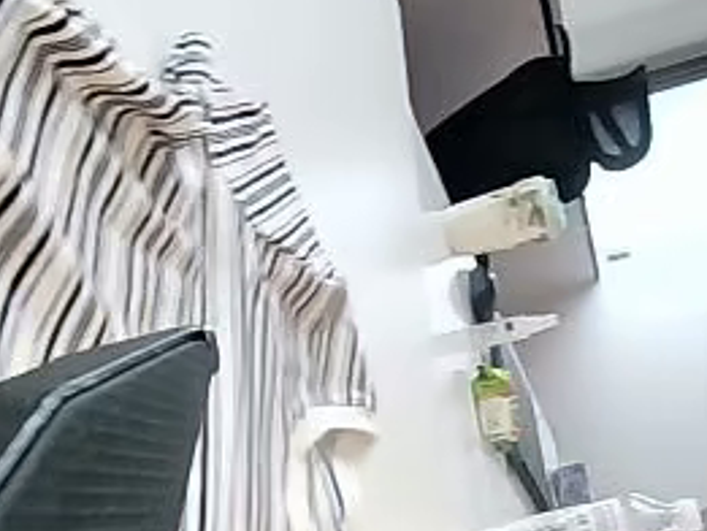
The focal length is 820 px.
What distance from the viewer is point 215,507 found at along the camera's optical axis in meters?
0.351

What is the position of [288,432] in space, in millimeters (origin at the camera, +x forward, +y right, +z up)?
(442, -33, -88)

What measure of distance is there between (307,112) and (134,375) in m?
0.562

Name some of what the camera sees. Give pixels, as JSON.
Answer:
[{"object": "bottles", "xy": [494, 402]}]

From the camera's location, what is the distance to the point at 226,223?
1.412 ft

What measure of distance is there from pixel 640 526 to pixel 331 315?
43.5 centimetres

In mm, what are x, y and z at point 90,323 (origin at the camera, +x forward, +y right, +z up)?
(297, -88, -20)

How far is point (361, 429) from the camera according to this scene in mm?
504

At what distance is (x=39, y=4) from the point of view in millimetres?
322

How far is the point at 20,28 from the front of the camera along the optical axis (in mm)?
311

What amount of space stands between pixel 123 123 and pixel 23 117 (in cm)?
5.7

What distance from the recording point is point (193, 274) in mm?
378

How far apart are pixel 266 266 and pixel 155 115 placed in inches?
4.73

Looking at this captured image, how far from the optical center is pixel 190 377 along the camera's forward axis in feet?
0.334

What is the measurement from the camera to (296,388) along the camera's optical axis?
0.470 m
